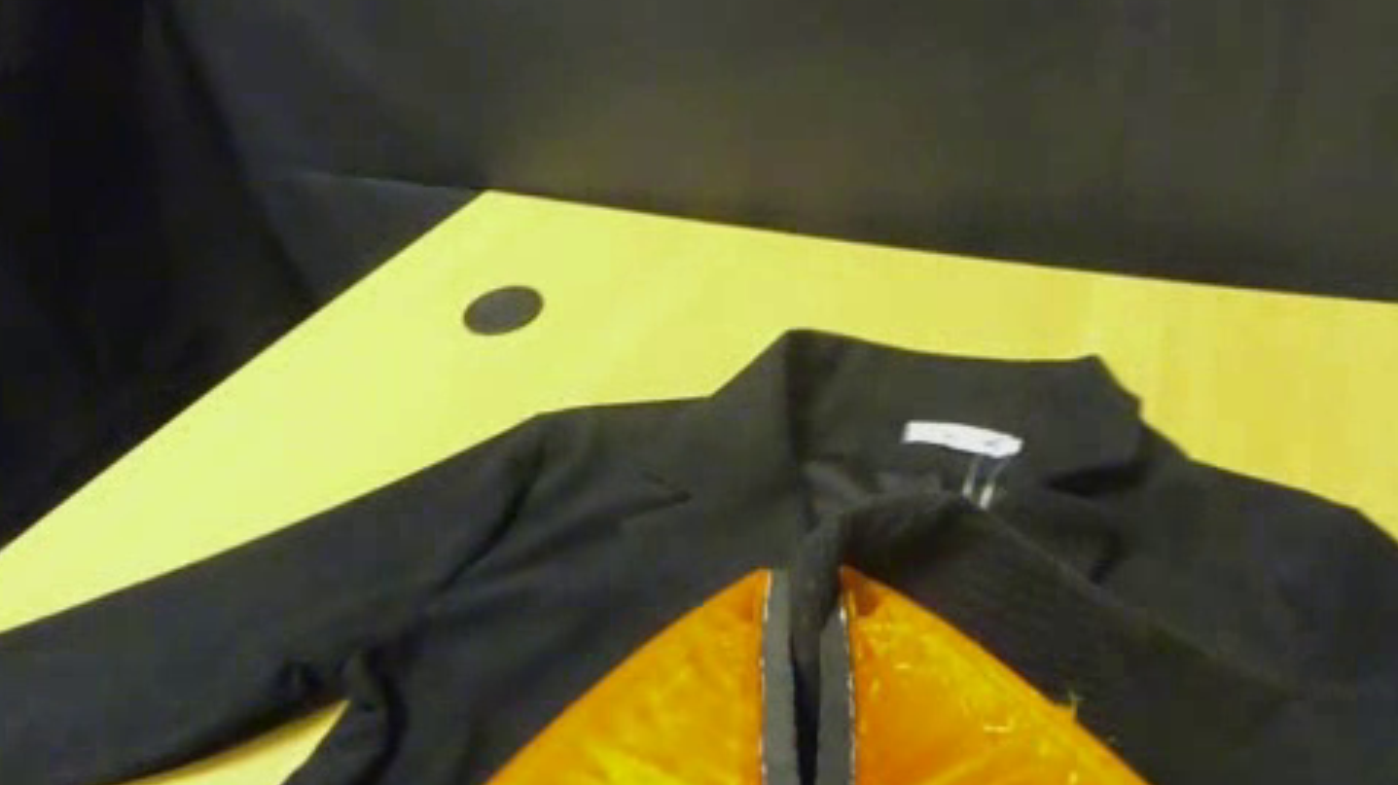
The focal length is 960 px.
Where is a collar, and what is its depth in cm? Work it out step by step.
Pixel: (830, 392)
Opposite edges: (680, 412), (1135, 402)
Apparent size = sqrt((1135 - 680)^2 + (412 - 402)^2) = 455 px
Physical size ≈ 21.2 cm
Distance from the camera = focal length * physical size / apparent size = 960 * 21.2 / 455 = 44.7 cm
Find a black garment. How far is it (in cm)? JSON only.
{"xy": [1192, 596], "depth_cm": 31.4}
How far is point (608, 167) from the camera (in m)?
0.72
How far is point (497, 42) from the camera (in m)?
0.70
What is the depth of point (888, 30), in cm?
56.9
